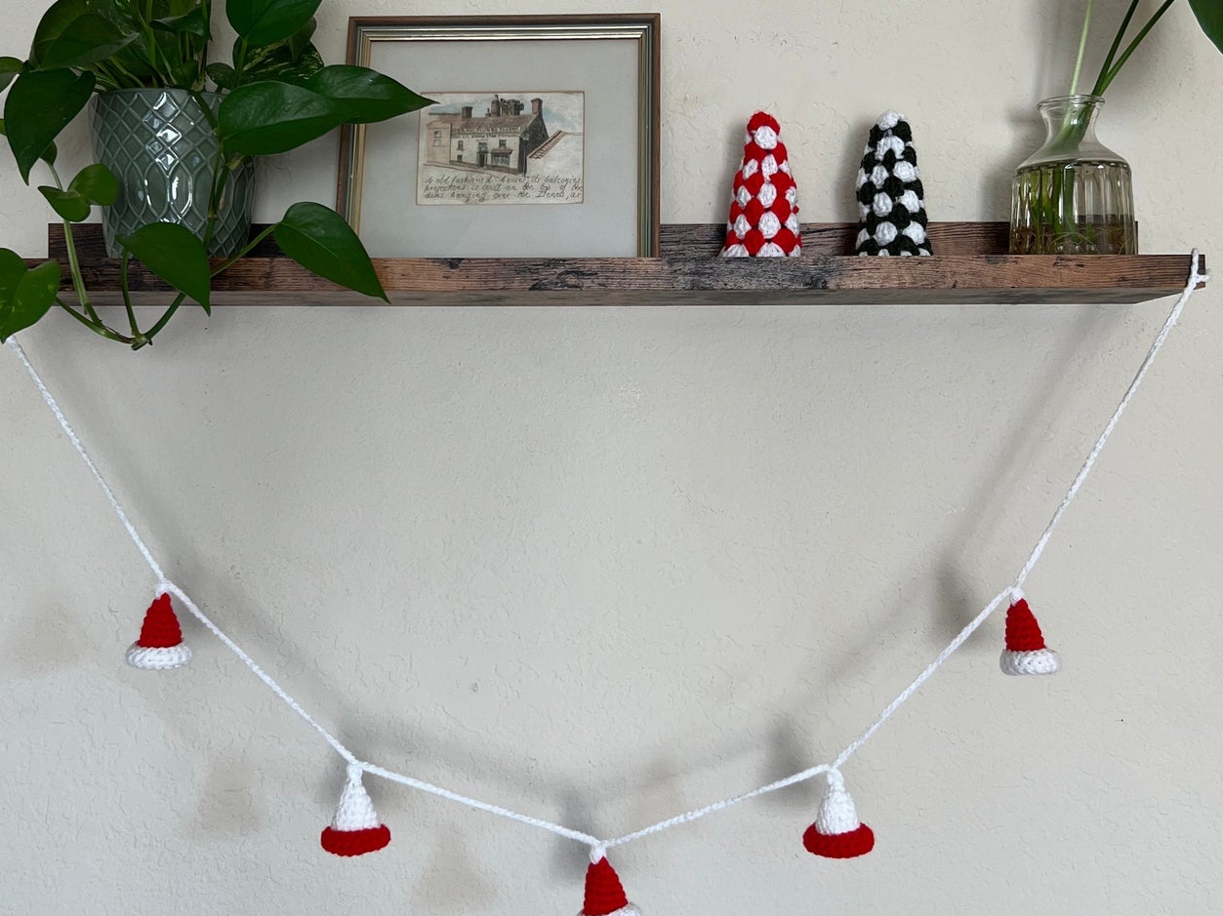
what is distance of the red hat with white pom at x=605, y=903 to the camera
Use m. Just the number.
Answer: 1.26
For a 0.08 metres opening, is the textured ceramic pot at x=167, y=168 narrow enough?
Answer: No
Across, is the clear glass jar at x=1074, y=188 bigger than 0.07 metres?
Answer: Yes
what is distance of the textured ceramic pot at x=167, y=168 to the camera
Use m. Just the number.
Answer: 1.23
